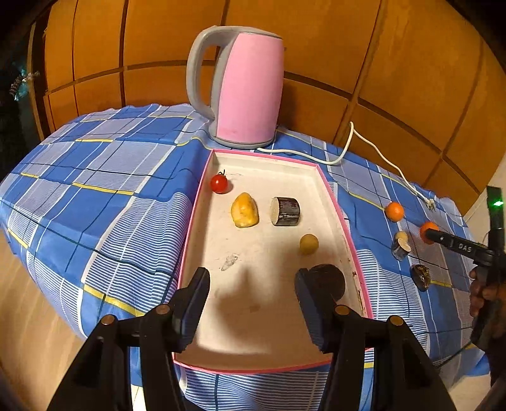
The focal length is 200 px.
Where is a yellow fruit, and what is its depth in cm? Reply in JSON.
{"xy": [243, 211], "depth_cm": 22.8}
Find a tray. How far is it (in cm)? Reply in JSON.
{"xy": [252, 328], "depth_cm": 16.1}
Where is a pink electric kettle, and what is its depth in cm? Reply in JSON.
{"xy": [246, 87], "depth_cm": 27.7}
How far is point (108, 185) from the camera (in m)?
0.26
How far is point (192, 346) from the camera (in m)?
0.14
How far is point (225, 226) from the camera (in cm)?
23.5
